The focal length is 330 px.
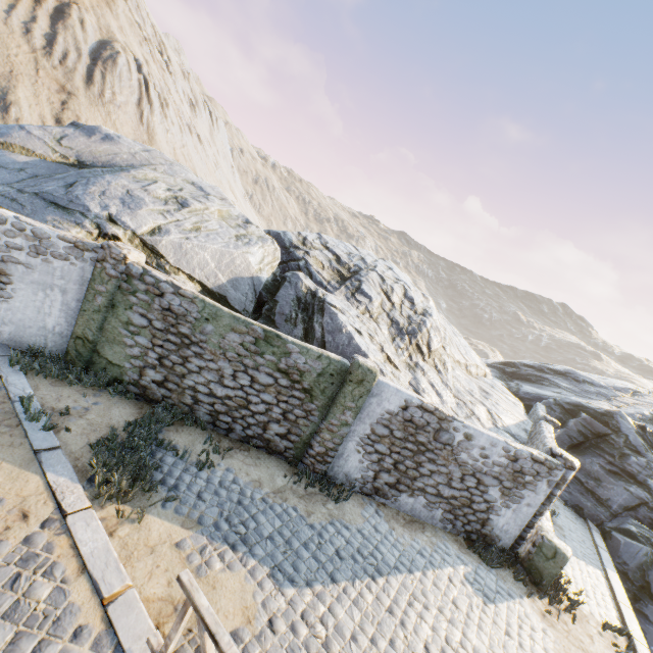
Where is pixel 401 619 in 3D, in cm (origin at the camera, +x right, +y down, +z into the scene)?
(133, 520, 579)

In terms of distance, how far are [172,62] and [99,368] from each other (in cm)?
6665

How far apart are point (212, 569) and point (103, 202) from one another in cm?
924

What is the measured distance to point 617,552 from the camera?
485 inches

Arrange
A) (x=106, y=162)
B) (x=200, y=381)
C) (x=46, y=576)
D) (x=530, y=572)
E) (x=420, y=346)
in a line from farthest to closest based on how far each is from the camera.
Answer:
(x=420, y=346) > (x=106, y=162) > (x=530, y=572) > (x=200, y=381) > (x=46, y=576)

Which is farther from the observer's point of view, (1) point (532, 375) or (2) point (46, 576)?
(1) point (532, 375)

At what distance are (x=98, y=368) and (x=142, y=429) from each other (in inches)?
87.8

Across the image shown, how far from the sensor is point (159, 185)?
1076 centimetres

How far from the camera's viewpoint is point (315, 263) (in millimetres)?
15602

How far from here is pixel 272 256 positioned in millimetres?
12422

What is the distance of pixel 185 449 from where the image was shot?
6938 mm

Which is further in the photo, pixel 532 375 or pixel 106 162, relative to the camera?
pixel 532 375

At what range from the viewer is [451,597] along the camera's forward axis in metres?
6.77

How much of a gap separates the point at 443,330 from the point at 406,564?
14.8 meters

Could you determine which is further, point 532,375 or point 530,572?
point 532,375

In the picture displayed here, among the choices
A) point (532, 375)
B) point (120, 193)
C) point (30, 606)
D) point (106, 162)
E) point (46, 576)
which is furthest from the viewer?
point (532, 375)

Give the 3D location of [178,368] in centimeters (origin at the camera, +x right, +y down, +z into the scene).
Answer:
(-359, 102, 789)

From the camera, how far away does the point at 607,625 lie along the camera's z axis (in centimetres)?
810

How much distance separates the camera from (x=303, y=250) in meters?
15.6

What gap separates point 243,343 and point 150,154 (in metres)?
10.9

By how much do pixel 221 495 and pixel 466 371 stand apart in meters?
17.3

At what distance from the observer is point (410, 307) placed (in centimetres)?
1755

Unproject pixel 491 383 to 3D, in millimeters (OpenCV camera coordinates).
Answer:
(10070, 3461, 19953)
